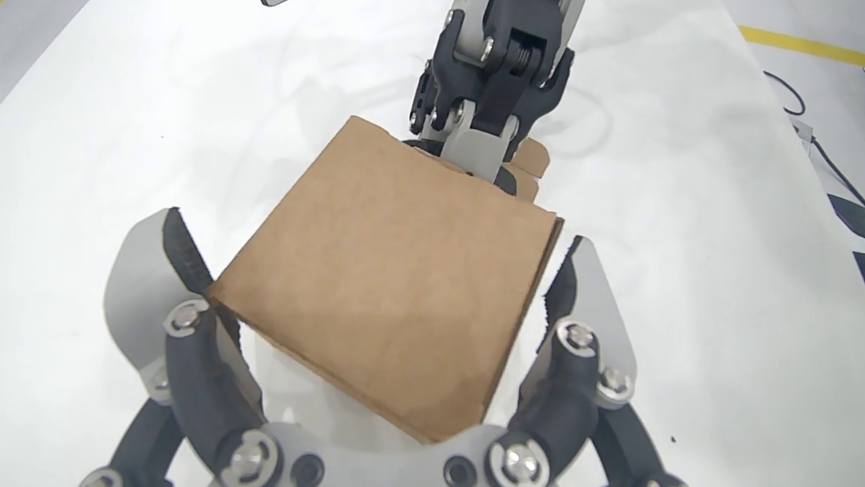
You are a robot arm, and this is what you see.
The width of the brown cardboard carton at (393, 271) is 8.1 centimetres.
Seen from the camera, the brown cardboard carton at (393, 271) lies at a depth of 10.4 centimetres.
